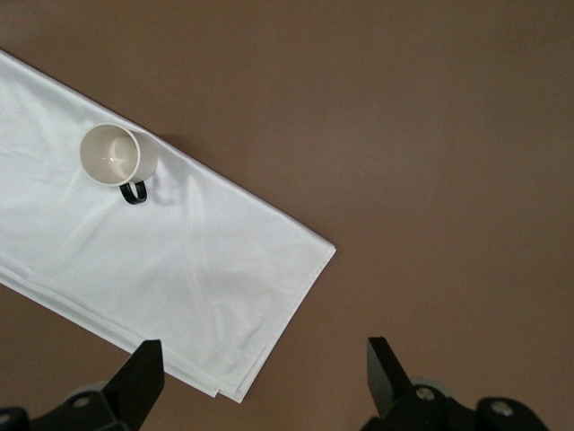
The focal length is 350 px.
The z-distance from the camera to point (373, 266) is 61.1 cm.
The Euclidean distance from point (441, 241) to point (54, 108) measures 70.5 cm.
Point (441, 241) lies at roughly 60.8 cm from the camera.
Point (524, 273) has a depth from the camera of 61.2 cm.
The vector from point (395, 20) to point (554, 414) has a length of 75.9 cm.
